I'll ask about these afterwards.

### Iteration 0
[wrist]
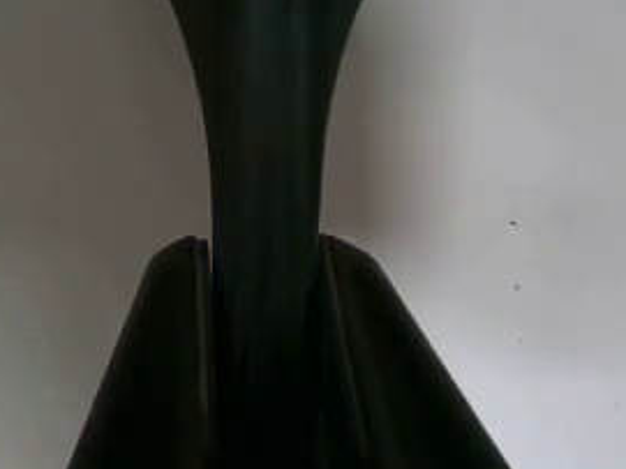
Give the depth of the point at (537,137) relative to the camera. 16.3 centimetres

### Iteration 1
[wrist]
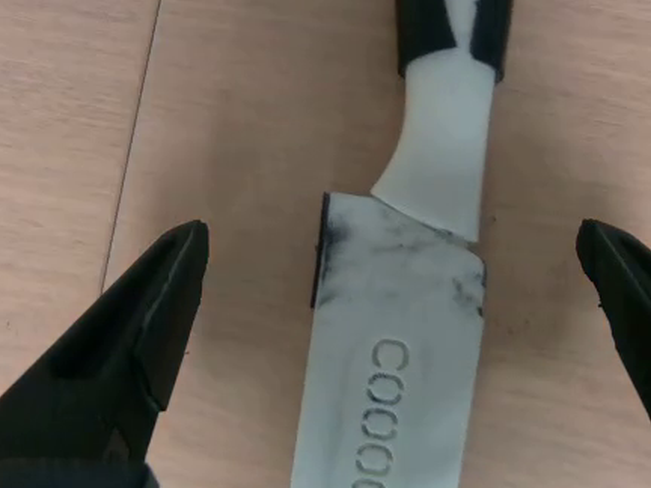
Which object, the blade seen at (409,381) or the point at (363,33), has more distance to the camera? The point at (363,33)
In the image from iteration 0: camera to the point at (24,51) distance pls 14.6 centimetres
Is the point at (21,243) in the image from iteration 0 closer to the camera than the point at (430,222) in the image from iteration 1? No

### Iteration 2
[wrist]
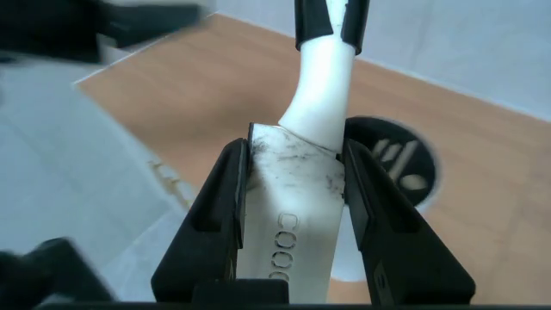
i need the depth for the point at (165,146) 62.2 centimetres
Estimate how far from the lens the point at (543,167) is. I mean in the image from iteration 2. 48.7 centimetres
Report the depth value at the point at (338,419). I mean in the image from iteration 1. 11.0 centimetres
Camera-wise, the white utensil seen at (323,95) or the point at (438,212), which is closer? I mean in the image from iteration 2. The white utensil seen at (323,95)
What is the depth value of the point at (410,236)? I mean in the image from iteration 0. 16.5 centimetres
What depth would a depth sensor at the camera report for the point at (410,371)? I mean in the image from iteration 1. 10.9 centimetres
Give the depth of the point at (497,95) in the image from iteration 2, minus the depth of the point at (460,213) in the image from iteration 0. 43.4 centimetres
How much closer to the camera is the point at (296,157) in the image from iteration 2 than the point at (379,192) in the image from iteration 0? 3.0 centimetres
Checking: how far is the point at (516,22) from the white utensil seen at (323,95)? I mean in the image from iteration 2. 60.0 centimetres
